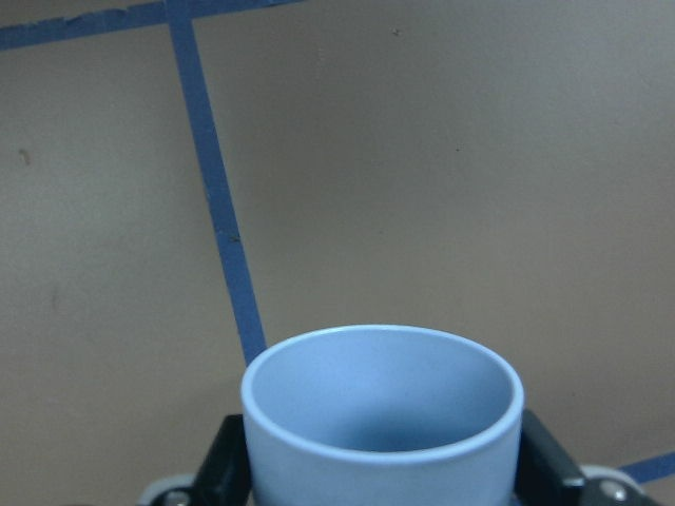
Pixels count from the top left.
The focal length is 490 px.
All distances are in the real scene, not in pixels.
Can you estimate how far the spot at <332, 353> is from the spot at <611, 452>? Roughly 0.137 m.
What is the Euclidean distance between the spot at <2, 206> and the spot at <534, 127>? It comes to 0.232 m.
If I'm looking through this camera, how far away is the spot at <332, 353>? 0.193 m, roughly.
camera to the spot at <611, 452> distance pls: Approximately 0.220 m.
